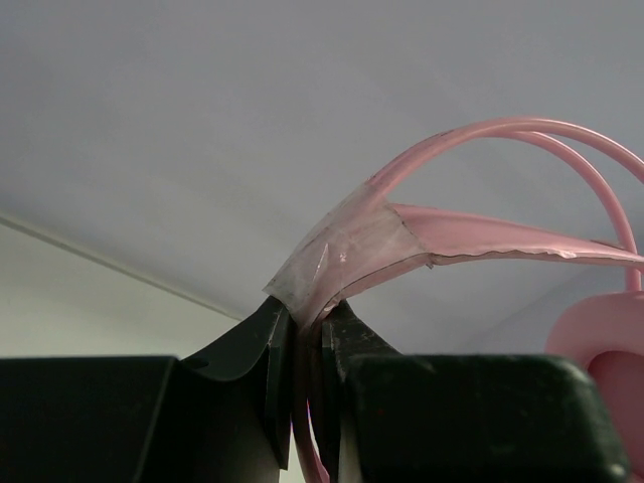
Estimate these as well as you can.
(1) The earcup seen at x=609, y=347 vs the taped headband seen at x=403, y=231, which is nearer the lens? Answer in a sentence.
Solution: The nearer to the camera, of the earcup seen at x=609, y=347 and the taped headband seen at x=403, y=231, is the taped headband.
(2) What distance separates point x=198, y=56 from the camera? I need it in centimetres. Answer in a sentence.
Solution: Point x=198, y=56 is at a depth of 51.0 cm.
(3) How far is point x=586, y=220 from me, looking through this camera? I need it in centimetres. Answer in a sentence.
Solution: The depth at point x=586, y=220 is 76.9 cm.
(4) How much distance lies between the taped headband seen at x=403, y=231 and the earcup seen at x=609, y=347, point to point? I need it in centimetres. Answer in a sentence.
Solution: The real-world distance between the taped headband seen at x=403, y=231 and the earcup seen at x=609, y=347 is approximately 12.8 cm.
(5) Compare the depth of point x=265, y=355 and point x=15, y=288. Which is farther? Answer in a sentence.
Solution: Looking at point x=265, y=355 and point x=15, y=288, the one further back is point x=15, y=288.
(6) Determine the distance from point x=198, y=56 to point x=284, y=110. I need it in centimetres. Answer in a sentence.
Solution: distance from point x=198, y=56 to point x=284, y=110 is roughly 13.1 cm
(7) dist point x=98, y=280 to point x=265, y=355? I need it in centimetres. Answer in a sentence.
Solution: The estimated distance from point x=265, y=355 to point x=98, y=280 is 72.3 cm.
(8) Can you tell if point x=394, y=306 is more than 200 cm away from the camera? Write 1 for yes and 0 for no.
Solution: 0
